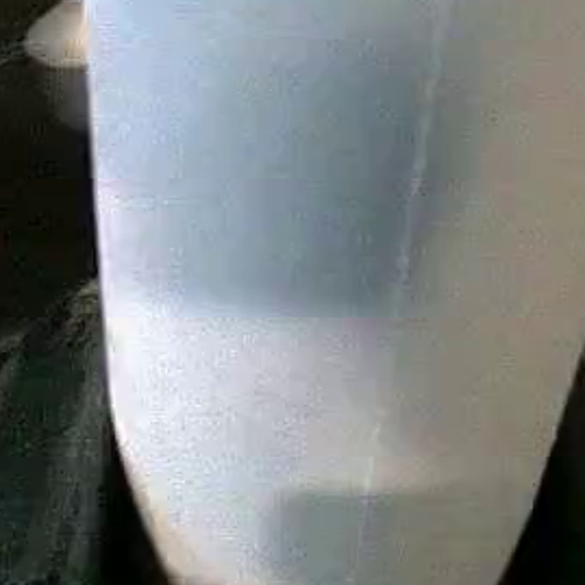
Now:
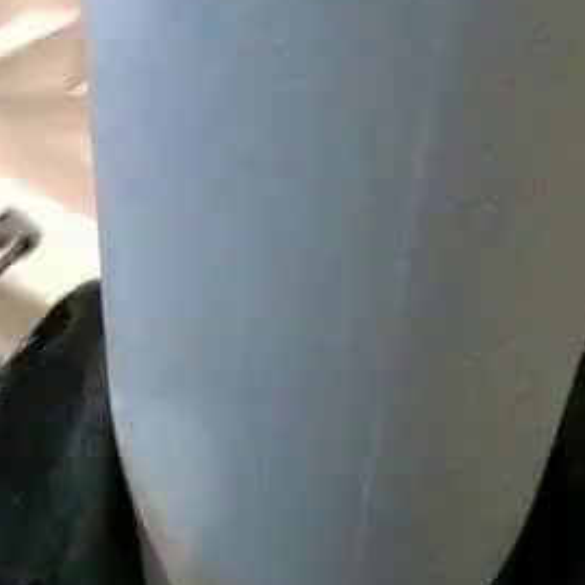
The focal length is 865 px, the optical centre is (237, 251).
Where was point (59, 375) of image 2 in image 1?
on the gripper
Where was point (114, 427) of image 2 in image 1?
on the gripper
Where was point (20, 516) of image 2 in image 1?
on the gripper
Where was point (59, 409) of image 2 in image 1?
on the gripper
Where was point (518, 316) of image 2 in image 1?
on the gripper
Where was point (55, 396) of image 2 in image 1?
on the gripper
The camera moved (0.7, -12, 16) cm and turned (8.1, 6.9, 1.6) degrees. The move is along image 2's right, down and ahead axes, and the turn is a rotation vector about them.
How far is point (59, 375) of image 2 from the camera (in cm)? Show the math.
In image 1: it moves with the camera, so can't triangulate
Estimated depth ≈ 7.3 cm
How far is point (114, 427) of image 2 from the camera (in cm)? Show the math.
In image 1: it moves with the camera, so can't triangulate
Estimated depth ≈ 7.1 cm
